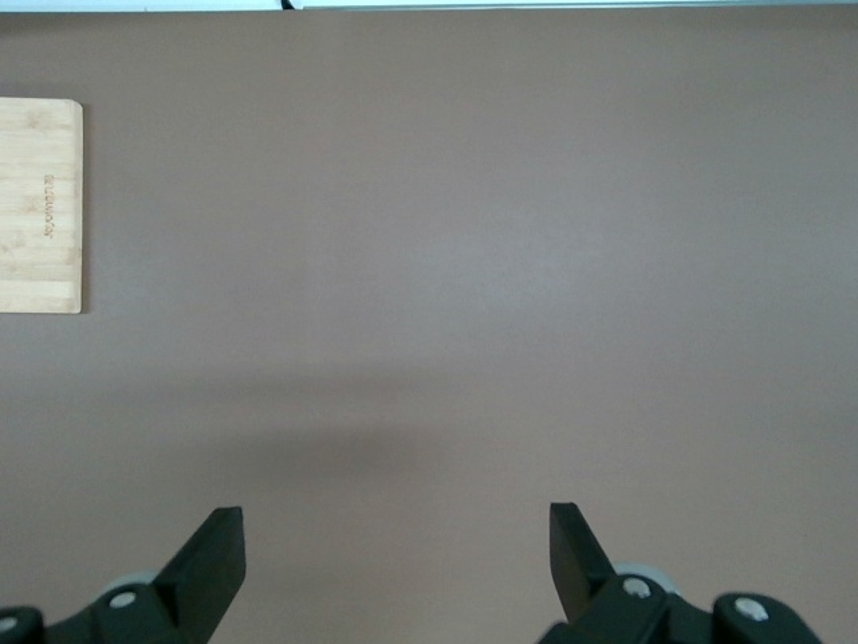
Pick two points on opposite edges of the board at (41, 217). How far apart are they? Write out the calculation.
True size ~ 23.8 cm
Edge pixels: (41, 99), (41, 311)
Apparent size = 311 - 99 = 212 px
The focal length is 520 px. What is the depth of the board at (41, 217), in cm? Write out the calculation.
Distance = focal length * true size / apparent size = 520 * 23.8 / 212 = 58.4 cm
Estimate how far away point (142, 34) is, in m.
0.59
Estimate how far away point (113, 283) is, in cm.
59.5
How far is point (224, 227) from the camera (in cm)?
59.3
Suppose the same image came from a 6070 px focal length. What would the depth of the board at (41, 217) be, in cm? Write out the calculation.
Distance = focal length * true size / apparent size = 6070 * 23.8 / 212 = 681.4 cm
